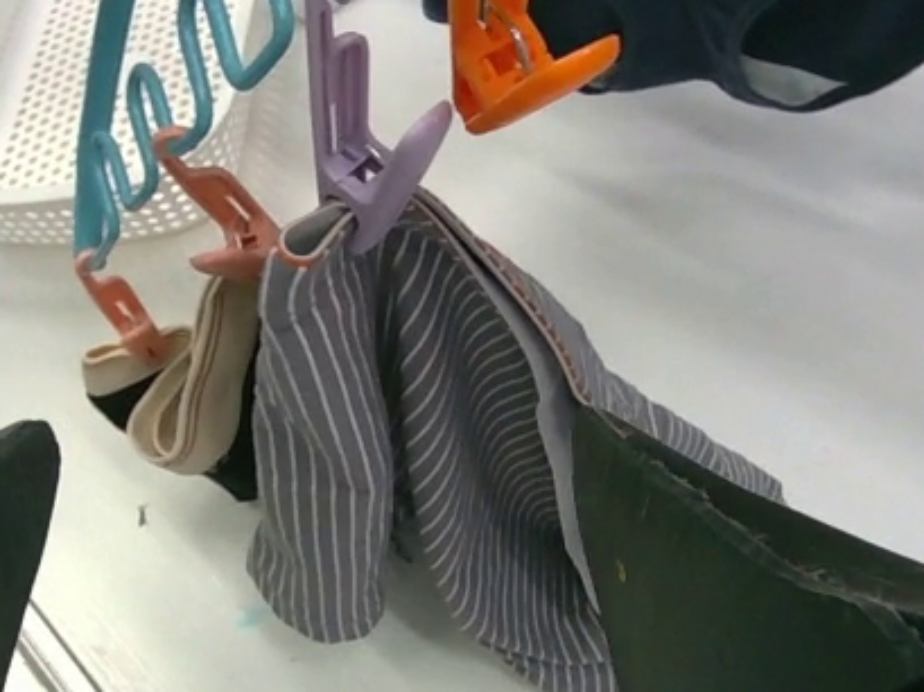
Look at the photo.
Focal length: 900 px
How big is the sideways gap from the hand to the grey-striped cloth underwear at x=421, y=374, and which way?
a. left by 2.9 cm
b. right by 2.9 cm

b. right by 2.9 cm

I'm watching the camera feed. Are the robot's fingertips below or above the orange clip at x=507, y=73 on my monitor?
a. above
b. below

b. below

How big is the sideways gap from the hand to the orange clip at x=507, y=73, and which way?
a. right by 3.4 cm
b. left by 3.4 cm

a. right by 3.4 cm

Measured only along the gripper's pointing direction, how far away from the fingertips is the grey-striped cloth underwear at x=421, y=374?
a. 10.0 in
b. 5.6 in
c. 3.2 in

c. 3.2 in

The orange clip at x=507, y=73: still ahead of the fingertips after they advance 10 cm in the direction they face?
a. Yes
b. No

b. No

